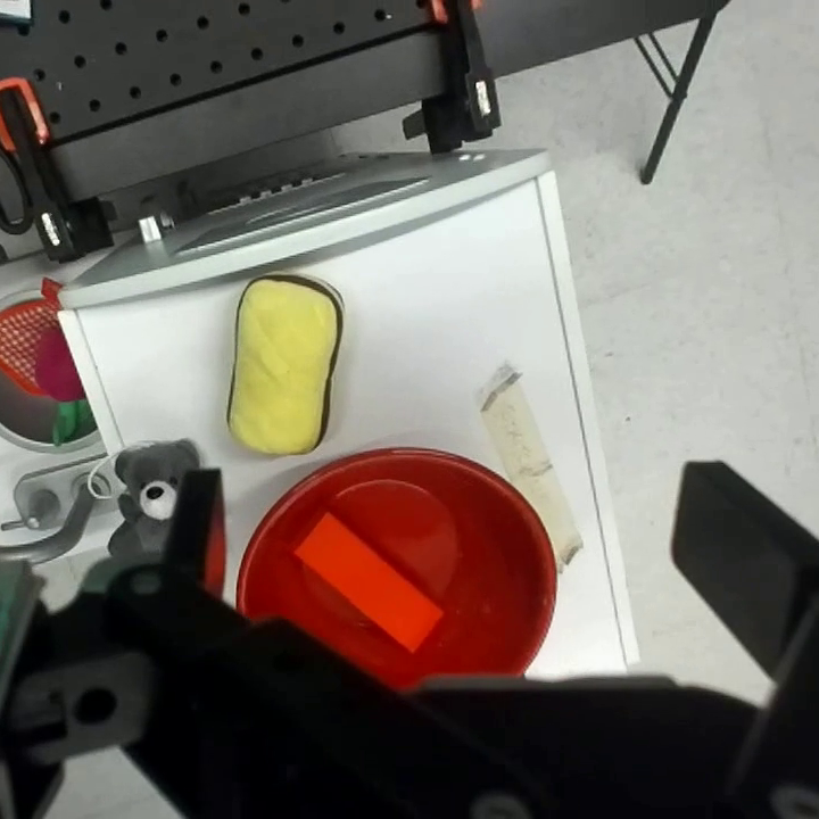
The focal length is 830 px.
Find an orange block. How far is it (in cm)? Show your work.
Pixel: (371, 579)
Edges: (351, 605), (387, 562)
Size in pixels = sqrt((387 - 351)**2 + (605 - 562)**2) = 56 px
Actual size ~ 3.0 cm
Depth = focal length * actual size / size in pixels = 830 * 3.0 / 56 = 44.5 cm
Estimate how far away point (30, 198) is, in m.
0.52
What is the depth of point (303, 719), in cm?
8.3
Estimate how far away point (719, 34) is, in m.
1.20
